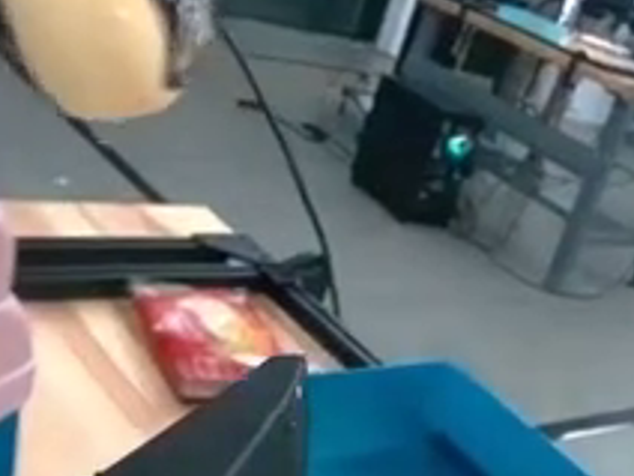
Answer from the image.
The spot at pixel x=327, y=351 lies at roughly 82.5 cm from the camera.
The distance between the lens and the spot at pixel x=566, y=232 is 361.6 cm.
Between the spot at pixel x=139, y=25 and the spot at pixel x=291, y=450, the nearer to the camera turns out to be the spot at pixel x=291, y=450.
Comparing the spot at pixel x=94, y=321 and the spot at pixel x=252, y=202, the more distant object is the spot at pixel x=252, y=202.
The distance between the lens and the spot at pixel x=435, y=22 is 437.8 cm.
